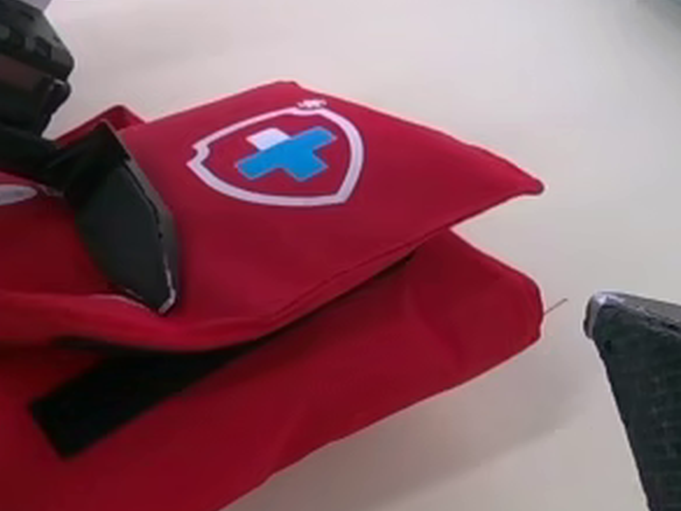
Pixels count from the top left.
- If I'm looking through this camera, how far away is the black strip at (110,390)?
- 25.6 cm
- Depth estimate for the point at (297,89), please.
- 34.2 cm
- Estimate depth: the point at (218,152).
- 30.9 cm
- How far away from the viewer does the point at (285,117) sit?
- 32.2 cm
